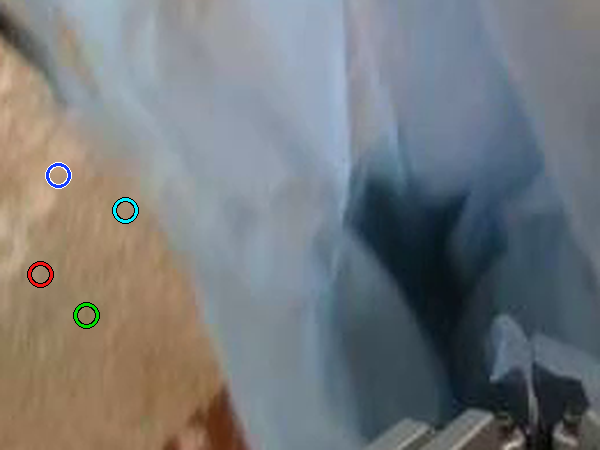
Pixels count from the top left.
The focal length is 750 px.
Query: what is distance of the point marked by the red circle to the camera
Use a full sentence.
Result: The range from the camera to the point marked by the red circle is 67.9 cm.
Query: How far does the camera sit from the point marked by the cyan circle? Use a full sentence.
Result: By my estimate, the point marked by the cyan circle is 70.6 cm from the camera.
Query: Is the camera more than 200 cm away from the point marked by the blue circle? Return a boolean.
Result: false
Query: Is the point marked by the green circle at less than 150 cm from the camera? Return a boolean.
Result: true
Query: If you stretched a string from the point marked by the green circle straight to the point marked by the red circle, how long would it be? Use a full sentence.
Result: As the crow flies, the point marked by the green circle to the point marked by the red circle is 6.2 cm.
